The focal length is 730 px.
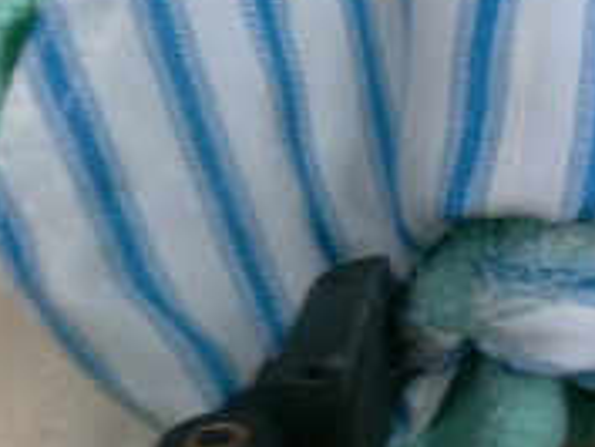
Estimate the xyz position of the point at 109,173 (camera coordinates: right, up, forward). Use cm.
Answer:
(-2.0, 0.5, 8.6)

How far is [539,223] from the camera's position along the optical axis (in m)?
0.074

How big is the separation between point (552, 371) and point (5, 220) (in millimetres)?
62

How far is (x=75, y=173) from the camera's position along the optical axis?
8.6 centimetres

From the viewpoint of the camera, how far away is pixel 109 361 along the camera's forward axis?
3.59 inches

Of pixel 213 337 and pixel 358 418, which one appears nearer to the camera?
pixel 358 418

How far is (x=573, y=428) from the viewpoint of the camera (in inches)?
3.93

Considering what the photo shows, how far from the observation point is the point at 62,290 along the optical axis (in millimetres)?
89

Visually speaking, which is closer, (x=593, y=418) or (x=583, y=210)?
(x=583, y=210)

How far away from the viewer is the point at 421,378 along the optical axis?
0.085 m

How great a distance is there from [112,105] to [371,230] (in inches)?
1.21

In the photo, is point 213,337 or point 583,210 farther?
point 213,337

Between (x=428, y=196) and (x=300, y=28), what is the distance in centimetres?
2.3

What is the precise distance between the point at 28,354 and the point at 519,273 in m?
0.081

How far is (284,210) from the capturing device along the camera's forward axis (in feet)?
0.283

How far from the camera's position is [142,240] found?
0.087 meters

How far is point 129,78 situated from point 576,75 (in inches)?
1.85

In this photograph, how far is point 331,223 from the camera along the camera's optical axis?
0.283 ft

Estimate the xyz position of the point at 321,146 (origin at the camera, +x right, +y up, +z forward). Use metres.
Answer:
(0.003, 0.009, 0.084)

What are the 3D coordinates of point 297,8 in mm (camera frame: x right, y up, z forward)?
(0, 23, 81)
